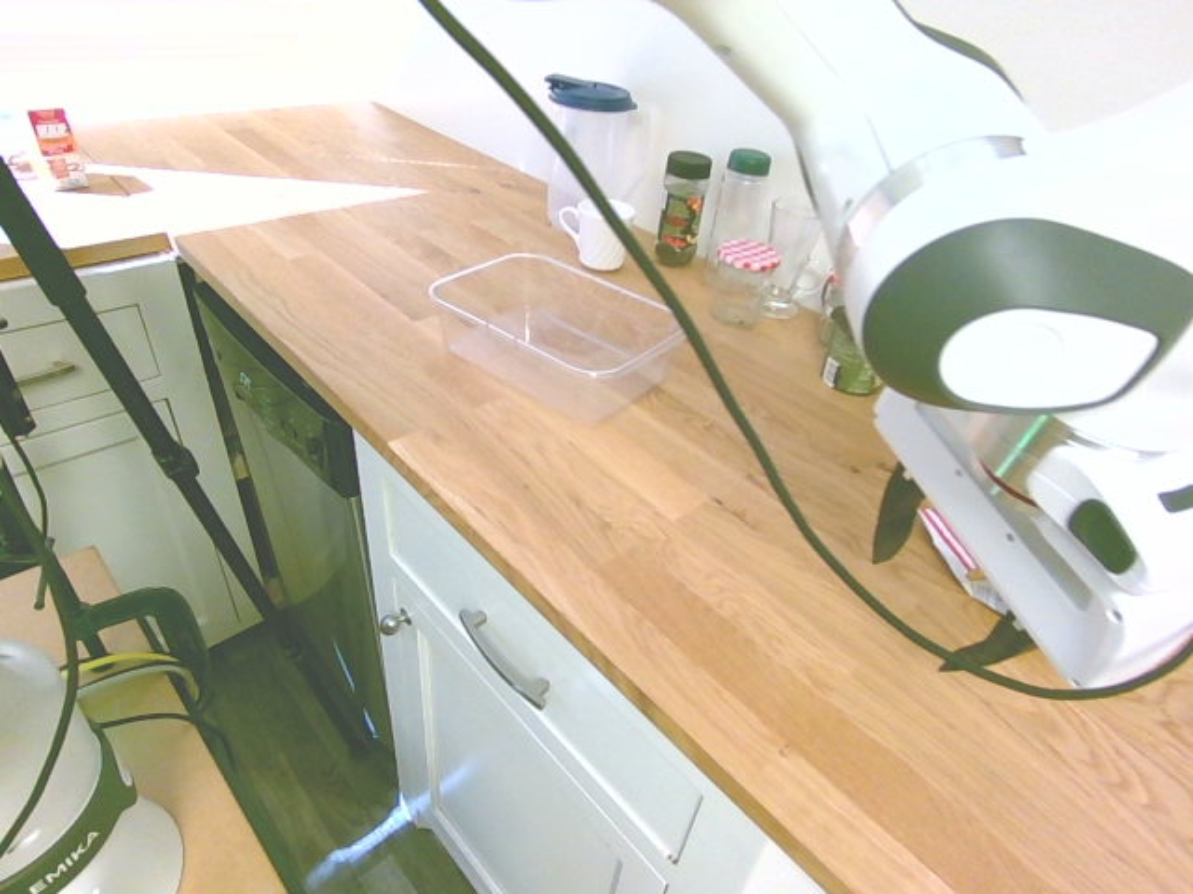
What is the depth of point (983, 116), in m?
0.281
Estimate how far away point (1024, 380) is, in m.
0.265
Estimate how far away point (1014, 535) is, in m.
0.378
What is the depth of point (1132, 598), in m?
0.307
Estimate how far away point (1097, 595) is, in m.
0.340
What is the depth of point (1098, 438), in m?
0.306
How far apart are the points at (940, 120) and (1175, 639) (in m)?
0.251
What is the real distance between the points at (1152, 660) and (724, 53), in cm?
33.2
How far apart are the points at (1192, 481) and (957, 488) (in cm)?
11.1
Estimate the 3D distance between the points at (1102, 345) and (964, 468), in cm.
16.6
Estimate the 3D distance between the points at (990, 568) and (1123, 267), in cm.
20.8
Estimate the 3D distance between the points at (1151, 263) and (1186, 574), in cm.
13.9
